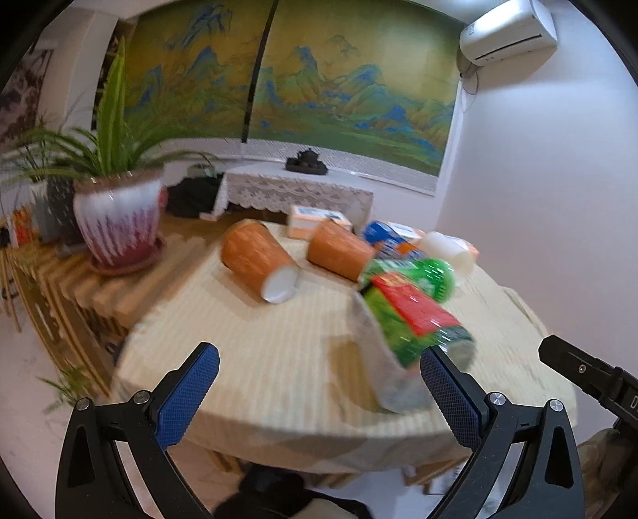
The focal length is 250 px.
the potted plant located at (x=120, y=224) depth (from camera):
239 millimetres
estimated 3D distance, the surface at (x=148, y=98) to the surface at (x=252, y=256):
2299 millimetres
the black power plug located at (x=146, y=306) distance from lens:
Not in frame
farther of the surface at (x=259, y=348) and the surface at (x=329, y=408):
The surface at (x=259, y=348)
